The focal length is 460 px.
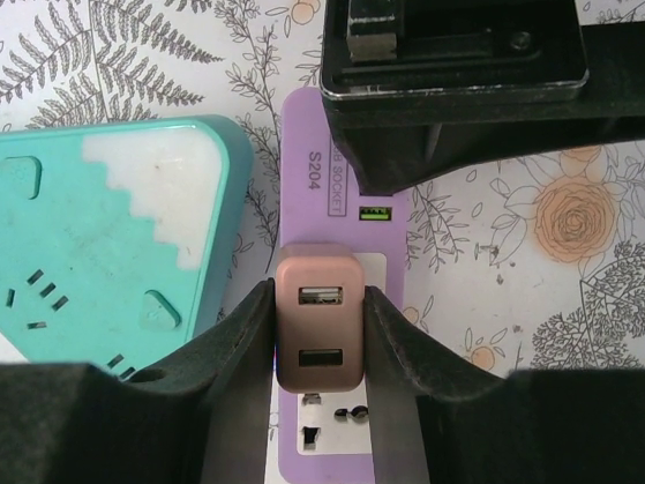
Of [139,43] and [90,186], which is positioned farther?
[139,43]

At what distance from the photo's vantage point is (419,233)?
20.6cm

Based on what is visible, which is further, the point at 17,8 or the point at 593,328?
the point at 593,328

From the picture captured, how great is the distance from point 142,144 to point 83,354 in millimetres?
83

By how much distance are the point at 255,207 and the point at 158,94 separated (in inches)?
2.46

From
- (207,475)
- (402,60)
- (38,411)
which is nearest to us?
(38,411)

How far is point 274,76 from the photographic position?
0.19 meters

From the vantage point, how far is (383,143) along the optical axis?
0.425 ft

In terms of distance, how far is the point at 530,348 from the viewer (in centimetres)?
21.7

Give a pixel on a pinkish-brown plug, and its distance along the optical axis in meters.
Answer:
(320, 325), 0.128 meters

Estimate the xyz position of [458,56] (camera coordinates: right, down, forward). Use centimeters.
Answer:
(2.6, -3.6, 8.7)

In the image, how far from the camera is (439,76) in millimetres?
87

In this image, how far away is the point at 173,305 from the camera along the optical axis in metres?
0.16

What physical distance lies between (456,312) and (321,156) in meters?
0.10

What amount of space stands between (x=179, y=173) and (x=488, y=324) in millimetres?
154

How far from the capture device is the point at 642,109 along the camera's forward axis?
0.283 feet

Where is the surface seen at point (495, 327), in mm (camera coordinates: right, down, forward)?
(82, 40, 215)

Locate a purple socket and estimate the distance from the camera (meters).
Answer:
(325, 157), 0.168 meters

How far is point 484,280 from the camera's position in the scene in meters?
0.21
